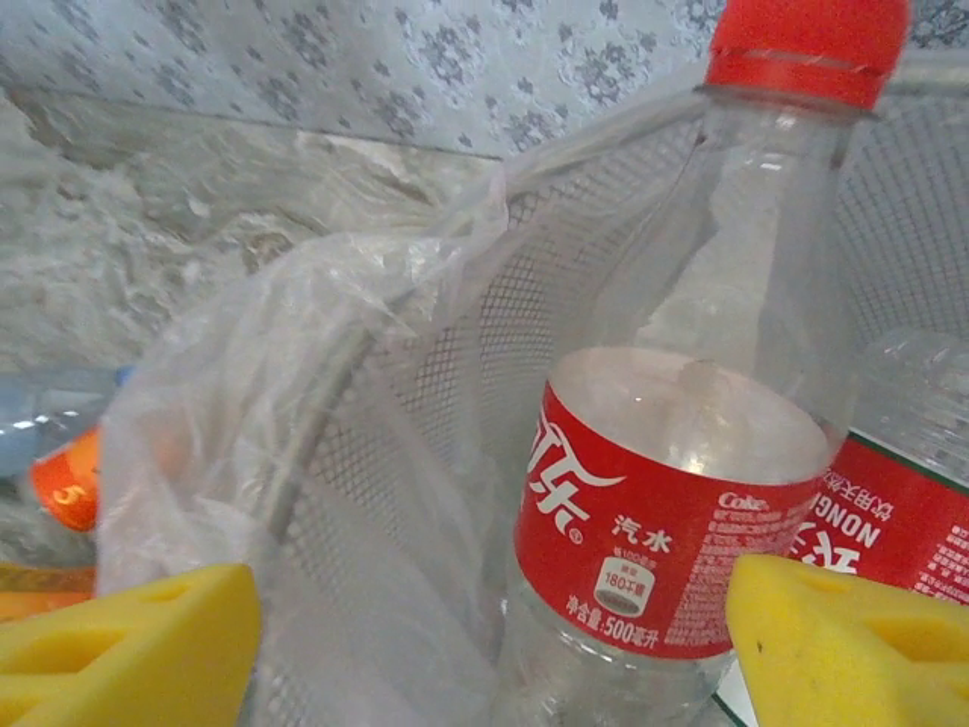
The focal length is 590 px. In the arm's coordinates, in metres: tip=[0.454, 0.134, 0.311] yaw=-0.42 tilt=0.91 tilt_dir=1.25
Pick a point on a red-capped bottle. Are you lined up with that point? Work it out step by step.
Red-capped bottle: pixel (666, 515)
Where the gripper would land, going straight down: (519, 609)
Gap right in the image ~ 0.031 m
Gap up in the image ~ 0.013 m
Image right, in the arm's axes = (cos(yaw), sin(yaw)) = (cos(-0.42), sin(-0.42)) = (0.913, -0.408)
Image up, in the arm's axes = (-sin(yaw), cos(yaw)) = (0.408, 0.913)
Move = gap right * image right + gap up * image up = 0.031 * (0.913, -0.408) + 0.013 * (0.408, 0.913) = (0.034, -0.001) m
New position = tip + move = (0.454, 0.134) + (0.034, -0.001) = (0.488, 0.133) m
Length of the move = sqrt(0.034**2 + (-0.001)**2) = 0.034 m
Lined up (within 0.02 m)? 0.034 >= 0.02, so no
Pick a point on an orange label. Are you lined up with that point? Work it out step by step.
Orange label: pixel (68, 477)
Where the gripper would land, going straight down: (519, 609)
Gap right in the image ~ -0.297 m
Gap up in the image ~ 0.094 m
Image right, in the arm's axes = (cos(yaw), sin(yaw)) = (cos(-0.42), sin(-0.42)) = (0.913, -0.408)
Image up, in the arm's axes = (-sin(yaw), cos(yaw)) = (0.408, 0.913)
Move = gap right * image right + gap up * image up = -0.297 * (0.913, -0.408) + 0.094 * (0.408, 0.913) = (-0.233, 0.207) m
New position = tip + move = (0.454, 0.134) + (-0.233, 0.207) = (0.221, 0.341) m
Length of the move = sqrt((-0.233)**2 + 0.207**2) = 0.312 m
Lined up (within 0.02 m)? 0.312 >= 0.02, so no
